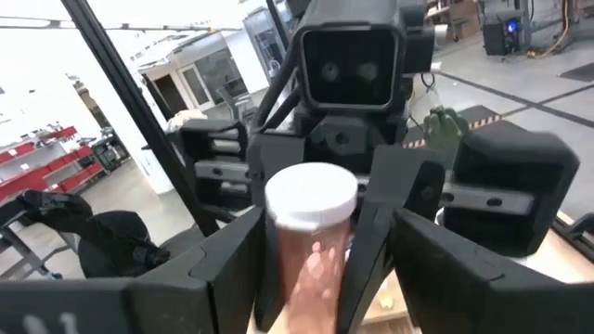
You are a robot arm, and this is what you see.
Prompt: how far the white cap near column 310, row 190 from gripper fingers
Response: About 27mm.

